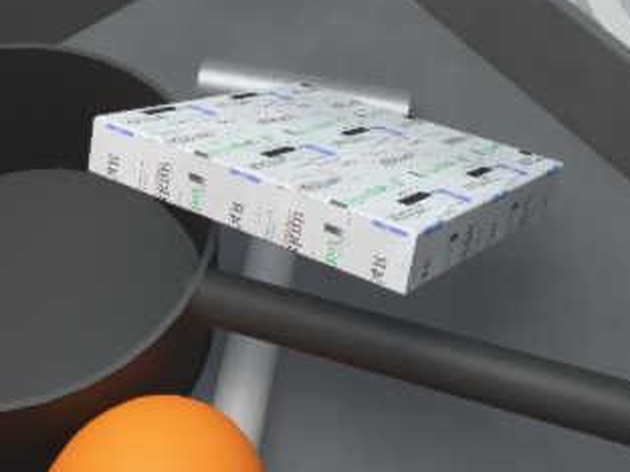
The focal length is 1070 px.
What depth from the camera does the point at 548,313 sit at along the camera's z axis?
0.523m

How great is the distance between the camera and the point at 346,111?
1.522 ft

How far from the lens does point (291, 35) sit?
1.979 ft

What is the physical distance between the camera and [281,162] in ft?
1.232

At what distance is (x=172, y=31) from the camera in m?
0.599

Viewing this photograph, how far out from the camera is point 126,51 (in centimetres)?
58.9
